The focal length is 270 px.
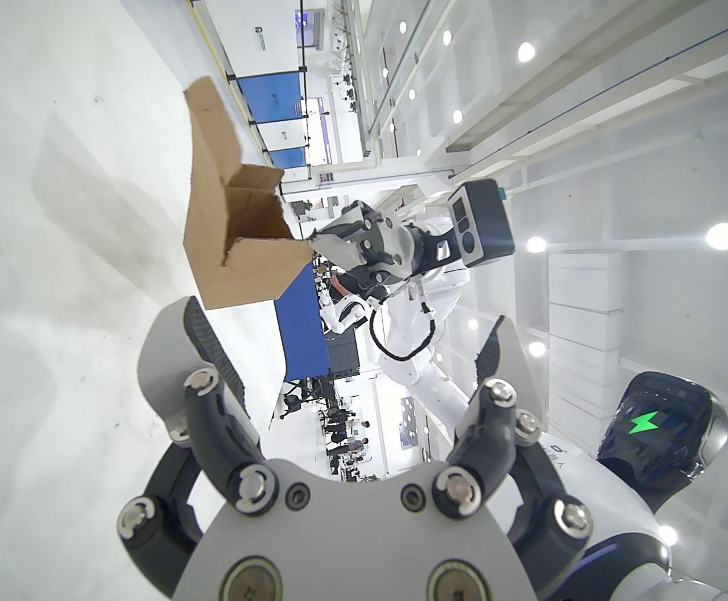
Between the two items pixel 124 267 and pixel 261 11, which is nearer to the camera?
pixel 124 267

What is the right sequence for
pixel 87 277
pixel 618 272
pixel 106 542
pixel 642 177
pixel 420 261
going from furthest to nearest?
pixel 618 272
pixel 642 177
pixel 420 261
pixel 87 277
pixel 106 542

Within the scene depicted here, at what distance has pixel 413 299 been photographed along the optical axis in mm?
350

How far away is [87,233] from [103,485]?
165 millimetres

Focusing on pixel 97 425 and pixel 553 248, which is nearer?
pixel 97 425

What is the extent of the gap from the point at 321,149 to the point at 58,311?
729.0 centimetres

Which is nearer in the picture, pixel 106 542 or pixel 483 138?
pixel 106 542

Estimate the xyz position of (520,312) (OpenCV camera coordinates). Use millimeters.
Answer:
(3733, 106, 6042)

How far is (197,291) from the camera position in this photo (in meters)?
0.337

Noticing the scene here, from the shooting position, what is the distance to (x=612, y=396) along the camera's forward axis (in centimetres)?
466.3

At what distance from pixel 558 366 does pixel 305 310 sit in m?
6.296

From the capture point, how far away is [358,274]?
255mm

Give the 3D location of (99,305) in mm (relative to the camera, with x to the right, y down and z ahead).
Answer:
(-176, -1, 179)

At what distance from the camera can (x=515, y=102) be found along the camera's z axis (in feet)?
13.729

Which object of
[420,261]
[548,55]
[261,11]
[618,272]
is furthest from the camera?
[618,272]

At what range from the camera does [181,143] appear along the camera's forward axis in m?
0.358

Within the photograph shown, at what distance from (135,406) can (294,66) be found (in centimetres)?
486.3

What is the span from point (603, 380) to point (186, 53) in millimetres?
7483

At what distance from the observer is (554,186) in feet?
16.113

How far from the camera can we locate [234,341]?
1.438 feet

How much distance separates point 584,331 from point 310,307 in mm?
5815

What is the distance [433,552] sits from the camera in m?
0.048

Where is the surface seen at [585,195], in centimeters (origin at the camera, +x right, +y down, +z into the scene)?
(399.5, -193.5, 447.0)
